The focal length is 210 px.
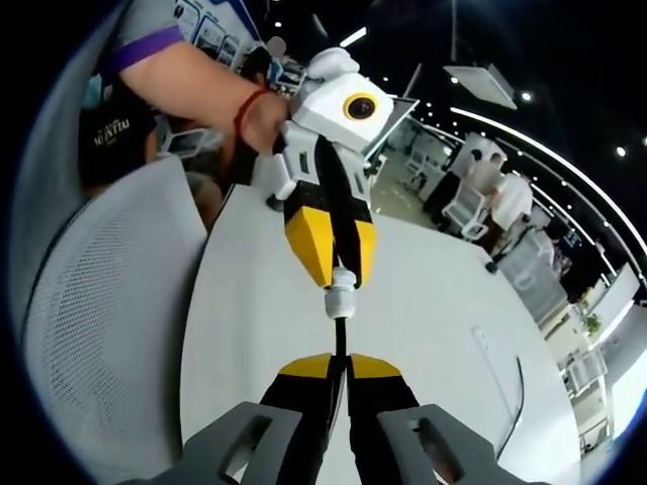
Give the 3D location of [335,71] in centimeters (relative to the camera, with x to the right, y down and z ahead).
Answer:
(0.1, -14.8, 13.0)

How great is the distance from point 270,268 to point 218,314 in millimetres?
125

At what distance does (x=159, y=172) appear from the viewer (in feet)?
0.69

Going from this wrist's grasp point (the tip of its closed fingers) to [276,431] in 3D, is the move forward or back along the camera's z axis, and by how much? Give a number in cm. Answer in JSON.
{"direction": "back", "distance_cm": 8.1}

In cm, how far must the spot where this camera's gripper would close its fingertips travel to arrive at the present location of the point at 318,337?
17.2

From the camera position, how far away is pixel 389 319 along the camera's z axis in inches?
14.14

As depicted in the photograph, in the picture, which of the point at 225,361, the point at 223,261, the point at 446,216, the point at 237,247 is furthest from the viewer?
the point at 446,216

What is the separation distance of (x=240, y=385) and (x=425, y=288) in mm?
435

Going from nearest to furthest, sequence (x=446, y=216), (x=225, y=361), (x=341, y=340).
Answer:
(x=341, y=340)
(x=225, y=361)
(x=446, y=216)

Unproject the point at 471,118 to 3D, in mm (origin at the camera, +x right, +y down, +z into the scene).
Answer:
(3219, -3097, 3501)

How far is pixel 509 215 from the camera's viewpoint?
207.6cm

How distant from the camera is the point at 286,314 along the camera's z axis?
29.5cm

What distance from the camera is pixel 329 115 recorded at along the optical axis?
0.473 feet

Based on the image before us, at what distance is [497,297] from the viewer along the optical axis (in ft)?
2.00

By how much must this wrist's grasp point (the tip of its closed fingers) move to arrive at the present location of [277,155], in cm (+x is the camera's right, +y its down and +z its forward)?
(-4.4, -13.2, 1.5)

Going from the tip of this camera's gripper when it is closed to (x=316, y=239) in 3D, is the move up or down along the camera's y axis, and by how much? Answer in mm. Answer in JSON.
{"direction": "up", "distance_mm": 68}

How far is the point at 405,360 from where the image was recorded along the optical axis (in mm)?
301

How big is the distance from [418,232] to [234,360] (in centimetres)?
68.3

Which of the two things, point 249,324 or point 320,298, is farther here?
point 320,298

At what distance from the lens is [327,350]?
27.4cm

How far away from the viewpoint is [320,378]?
7.9cm

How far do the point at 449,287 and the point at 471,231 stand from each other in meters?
2.27

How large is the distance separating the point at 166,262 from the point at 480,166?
335.6 cm

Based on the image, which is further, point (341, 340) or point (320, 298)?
point (320, 298)

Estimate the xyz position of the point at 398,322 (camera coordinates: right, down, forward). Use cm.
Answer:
(11.9, 12.9, 36.2)

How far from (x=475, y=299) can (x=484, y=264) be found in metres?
0.39

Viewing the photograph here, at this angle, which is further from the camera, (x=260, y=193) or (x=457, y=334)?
(x=260, y=193)
